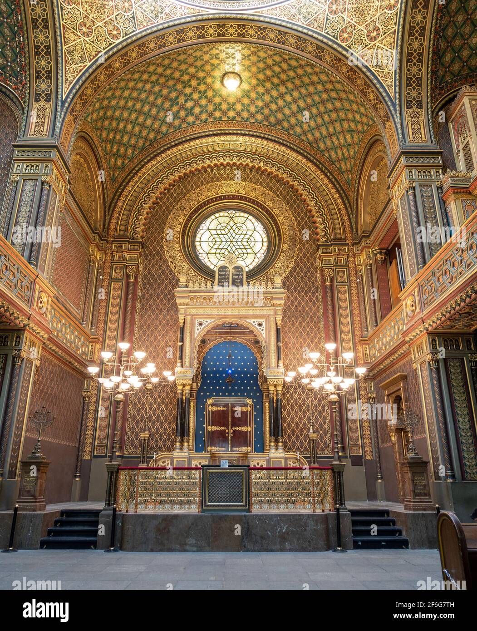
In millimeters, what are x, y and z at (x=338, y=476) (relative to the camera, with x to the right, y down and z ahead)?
(1675, 2707, 7699)

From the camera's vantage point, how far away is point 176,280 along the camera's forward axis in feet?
48.8

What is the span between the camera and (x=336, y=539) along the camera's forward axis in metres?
7.24

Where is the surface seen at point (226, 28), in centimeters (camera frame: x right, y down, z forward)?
(-32, -758, 1211)

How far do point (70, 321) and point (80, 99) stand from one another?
5603 millimetres

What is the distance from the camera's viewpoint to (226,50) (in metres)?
13.1

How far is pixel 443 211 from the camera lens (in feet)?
33.8

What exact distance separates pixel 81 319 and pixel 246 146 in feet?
25.9

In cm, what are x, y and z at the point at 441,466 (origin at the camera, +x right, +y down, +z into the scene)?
(380, 283, 860)

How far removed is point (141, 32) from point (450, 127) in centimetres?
799

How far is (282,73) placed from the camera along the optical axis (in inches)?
538

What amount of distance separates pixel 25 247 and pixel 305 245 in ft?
28.6

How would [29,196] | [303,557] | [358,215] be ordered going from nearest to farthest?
[303,557] → [29,196] → [358,215]

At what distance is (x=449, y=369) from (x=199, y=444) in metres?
7.29

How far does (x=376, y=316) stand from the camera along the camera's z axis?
1386 centimetres

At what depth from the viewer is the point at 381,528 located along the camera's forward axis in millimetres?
8008

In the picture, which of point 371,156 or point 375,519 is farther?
point 371,156

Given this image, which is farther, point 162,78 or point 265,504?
point 162,78

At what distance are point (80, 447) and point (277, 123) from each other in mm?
11795

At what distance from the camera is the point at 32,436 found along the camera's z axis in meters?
9.46

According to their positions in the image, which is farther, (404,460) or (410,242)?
(410,242)

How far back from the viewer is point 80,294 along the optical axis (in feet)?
44.5

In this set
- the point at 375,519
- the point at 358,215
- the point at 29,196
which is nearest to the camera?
the point at 375,519
